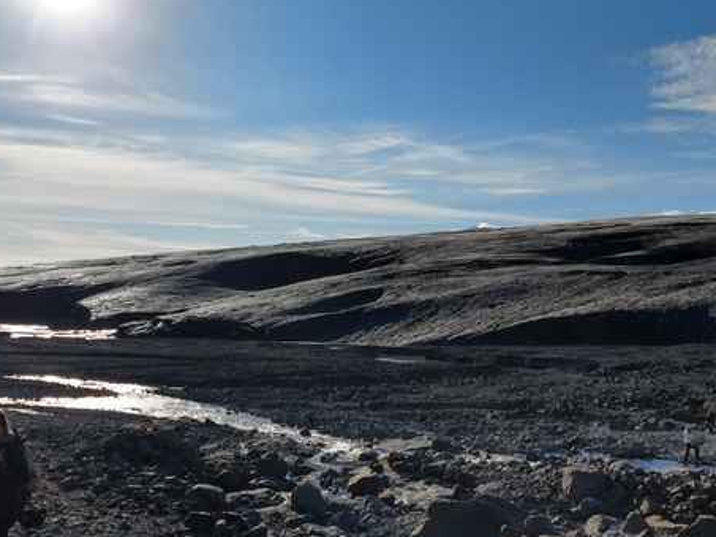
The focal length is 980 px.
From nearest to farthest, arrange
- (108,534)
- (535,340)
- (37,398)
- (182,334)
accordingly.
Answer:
(108,534), (37,398), (535,340), (182,334)

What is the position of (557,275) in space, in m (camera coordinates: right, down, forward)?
(12.43, 0.47, 61.73)

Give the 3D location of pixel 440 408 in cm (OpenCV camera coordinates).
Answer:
(241, 412, 2880)

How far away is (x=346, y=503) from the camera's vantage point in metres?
16.2

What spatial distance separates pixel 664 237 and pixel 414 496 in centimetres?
6819

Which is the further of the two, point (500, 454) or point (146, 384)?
point (146, 384)

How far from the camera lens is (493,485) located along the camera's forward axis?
55.0ft

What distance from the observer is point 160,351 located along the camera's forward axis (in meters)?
49.6

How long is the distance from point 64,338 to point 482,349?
90.6 ft

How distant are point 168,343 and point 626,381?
1126 inches

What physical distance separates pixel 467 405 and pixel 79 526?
16.7 m

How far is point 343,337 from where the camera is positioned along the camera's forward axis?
5480 cm

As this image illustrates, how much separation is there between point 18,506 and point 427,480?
32.4ft

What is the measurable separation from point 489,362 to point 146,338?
2554 cm

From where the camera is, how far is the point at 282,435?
24504 millimetres

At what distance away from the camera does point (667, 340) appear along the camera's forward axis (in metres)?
46.7

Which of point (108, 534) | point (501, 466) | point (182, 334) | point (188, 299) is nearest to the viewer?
point (108, 534)

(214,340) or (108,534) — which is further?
(214,340)

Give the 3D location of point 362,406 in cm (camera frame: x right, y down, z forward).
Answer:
(14, 419, 2958)

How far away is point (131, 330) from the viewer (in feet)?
208

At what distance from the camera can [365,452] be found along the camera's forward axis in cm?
2111

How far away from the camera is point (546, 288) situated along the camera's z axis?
58317mm

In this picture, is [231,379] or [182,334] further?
[182,334]
